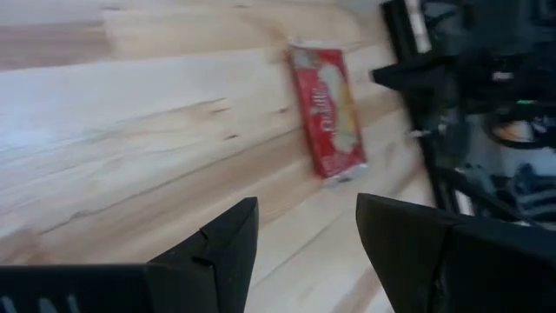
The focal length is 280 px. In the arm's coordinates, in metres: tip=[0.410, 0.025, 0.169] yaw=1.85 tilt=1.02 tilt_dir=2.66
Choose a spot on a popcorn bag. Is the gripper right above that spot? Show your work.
Popcorn bag: pixel (333, 130)
Spot straight below the gripper: (140, 228)
Gap right in the image ~ 0.213 m
Gap up in the image ~ 0.137 m
Image right, in the arm's axes = (cos(yaw), sin(yaw)) = (cos(1.85), sin(1.85)) = (-0.276, 0.961)
Image up, in the arm's axes = (-sin(yaw), cos(yaw)) = (-0.961, -0.276)
Move = gap right * image right + gap up * image up = 0.213 * (-0.276, 0.961) + 0.137 * (-0.961, -0.276) = (-0.190, 0.167) m
Target = tip + move = (0.410, 0.025) + (-0.190, 0.167) = (0.220, 0.192) m
Length of the move = sqrt((-0.190)**2 + 0.167**2) = 0.253 m
Lined up (within 0.02 m)? 0.253 >= 0.02, so no
